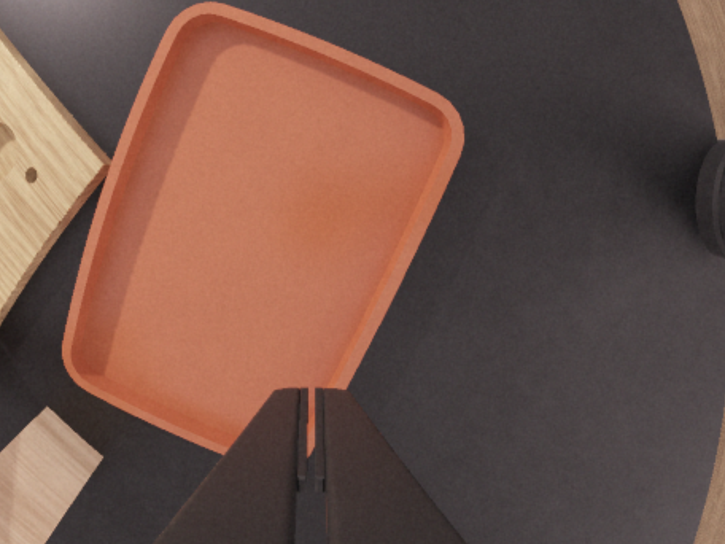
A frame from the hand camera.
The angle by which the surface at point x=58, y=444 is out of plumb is 0 deg.
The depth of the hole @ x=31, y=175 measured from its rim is 0.4 inches.
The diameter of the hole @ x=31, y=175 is 0.4 inches.
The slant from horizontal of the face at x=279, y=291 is 0 deg.
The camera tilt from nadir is 15 deg.
